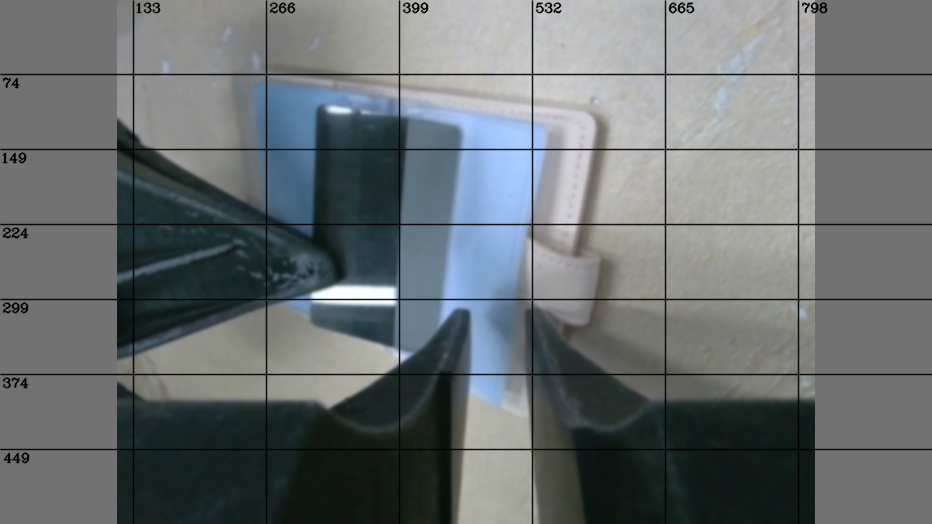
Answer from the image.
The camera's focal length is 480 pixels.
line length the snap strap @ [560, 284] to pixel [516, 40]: 8 centimetres
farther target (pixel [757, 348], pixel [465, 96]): pixel [465, 96]
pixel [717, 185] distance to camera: 12 centimetres
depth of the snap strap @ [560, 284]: 14 centimetres
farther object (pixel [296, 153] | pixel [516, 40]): pixel [296, 153]
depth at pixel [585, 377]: 9 centimetres
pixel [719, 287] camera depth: 13 centimetres
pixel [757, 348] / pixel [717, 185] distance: 5 centimetres
